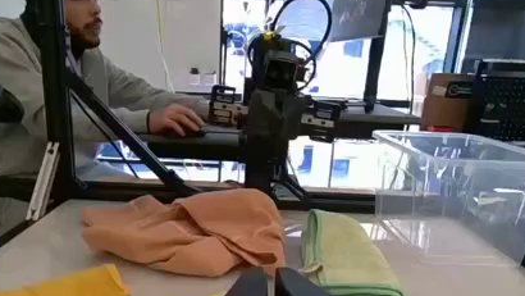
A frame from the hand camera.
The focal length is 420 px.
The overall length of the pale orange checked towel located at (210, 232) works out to 256 mm.
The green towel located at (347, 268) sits 471 mm from the camera.
